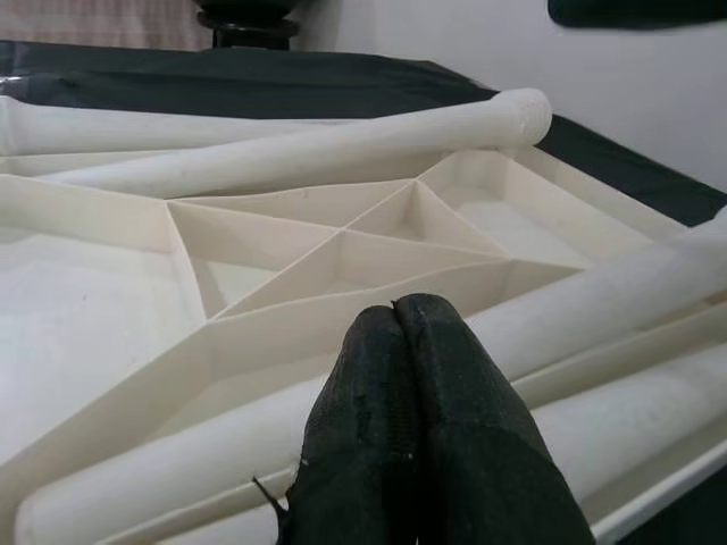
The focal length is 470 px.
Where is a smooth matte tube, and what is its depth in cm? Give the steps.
Location: (514, 119)
Opposite edges: (82, 185), (551, 112)
Apparent span = √((551 − 82)² + (185 − 112)²) = 475 px
True span ≈ 34.7 cm
Distance from the camera = focal length × true span / apparent span = 470 × 34.7 / 475 = 34.3 cm
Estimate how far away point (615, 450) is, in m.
0.162
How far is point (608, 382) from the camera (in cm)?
19.4
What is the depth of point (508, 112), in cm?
37.2
